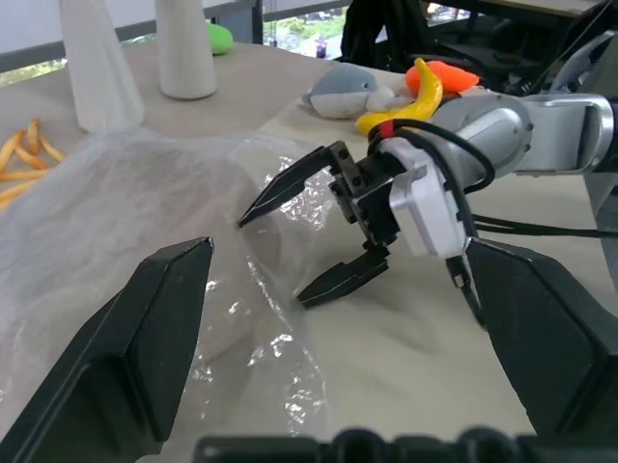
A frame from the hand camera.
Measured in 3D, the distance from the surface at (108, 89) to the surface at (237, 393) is 331 mm.
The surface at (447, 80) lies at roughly 525 mm from the camera.
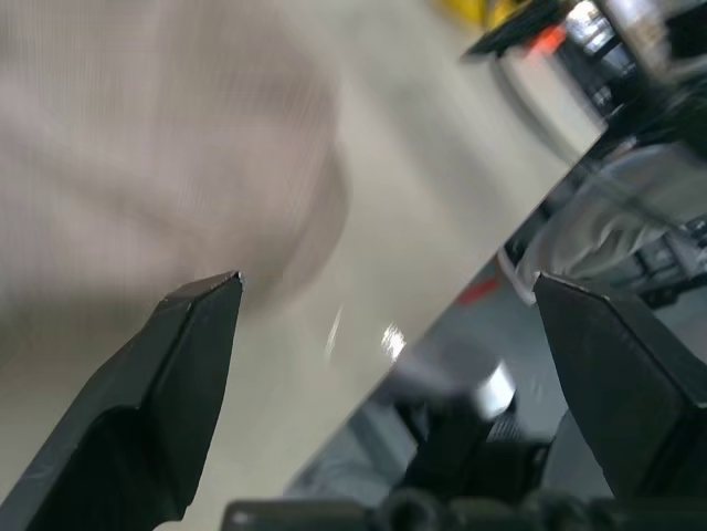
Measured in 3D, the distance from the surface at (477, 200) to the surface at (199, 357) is 288 mm.
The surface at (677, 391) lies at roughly 61 mm from the camera.
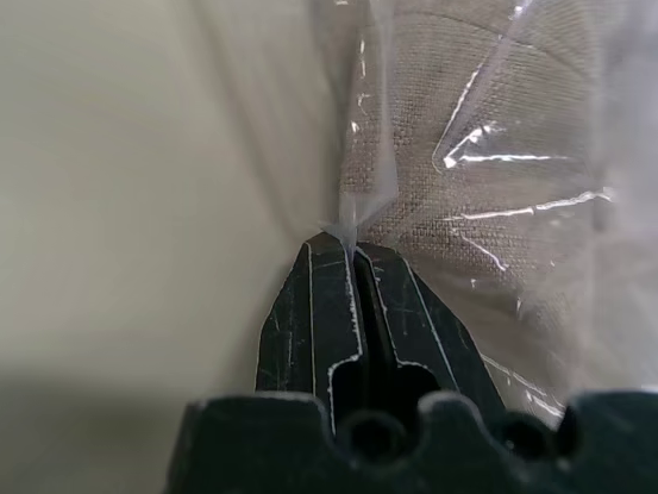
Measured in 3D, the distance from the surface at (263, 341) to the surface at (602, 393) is 46 mm.
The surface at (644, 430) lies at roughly 54 mm from the camera.
